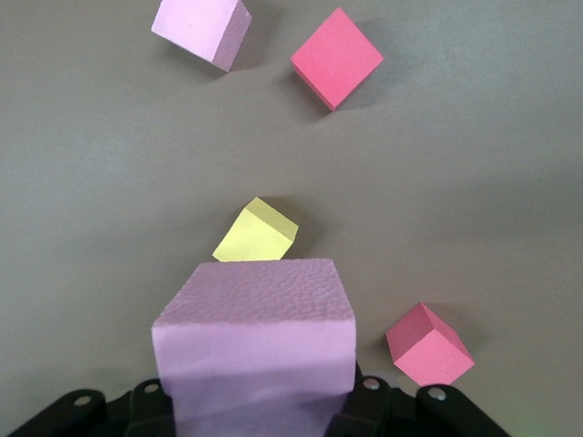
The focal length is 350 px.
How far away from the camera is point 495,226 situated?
38.7 cm

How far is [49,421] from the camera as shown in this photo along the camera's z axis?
0.313 feet

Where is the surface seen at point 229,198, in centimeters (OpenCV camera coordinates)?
(-7.5, -2.5, 41.1)

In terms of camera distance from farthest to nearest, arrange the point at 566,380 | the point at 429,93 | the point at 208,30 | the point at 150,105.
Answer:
1. the point at 566,380
2. the point at 150,105
3. the point at 429,93
4. the point at 208,30

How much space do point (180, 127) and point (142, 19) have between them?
0.12m

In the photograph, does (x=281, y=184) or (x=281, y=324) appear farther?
(x=281, y=184)

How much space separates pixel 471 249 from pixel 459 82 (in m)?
0.18

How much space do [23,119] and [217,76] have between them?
0.796 ft

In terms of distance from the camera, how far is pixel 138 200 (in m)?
0.42

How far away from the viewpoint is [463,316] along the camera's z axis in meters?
0.42

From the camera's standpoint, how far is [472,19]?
13.46 inches

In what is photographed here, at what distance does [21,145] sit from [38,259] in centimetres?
14.6

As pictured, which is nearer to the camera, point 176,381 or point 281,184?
point 176,381

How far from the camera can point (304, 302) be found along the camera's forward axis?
11.3 centimetres

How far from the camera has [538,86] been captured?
350 mm

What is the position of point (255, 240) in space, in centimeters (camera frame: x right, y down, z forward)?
(-3.8, 2.1, 35.8)

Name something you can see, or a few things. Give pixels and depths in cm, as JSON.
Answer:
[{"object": "lilac-pink block", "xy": [255, 341], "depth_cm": 10.0}]

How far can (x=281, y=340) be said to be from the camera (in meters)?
0.10
